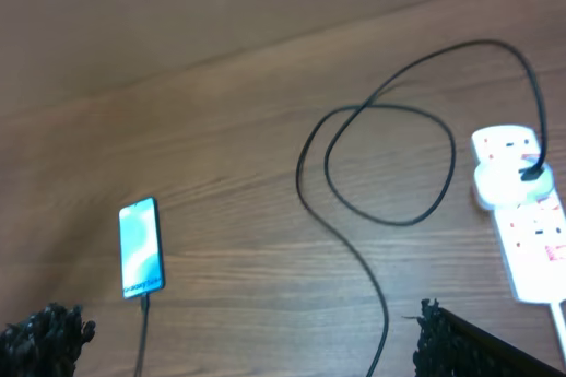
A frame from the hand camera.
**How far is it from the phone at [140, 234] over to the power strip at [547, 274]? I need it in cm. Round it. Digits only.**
54

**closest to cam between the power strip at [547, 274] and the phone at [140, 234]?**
power strip

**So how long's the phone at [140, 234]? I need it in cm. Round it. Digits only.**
16

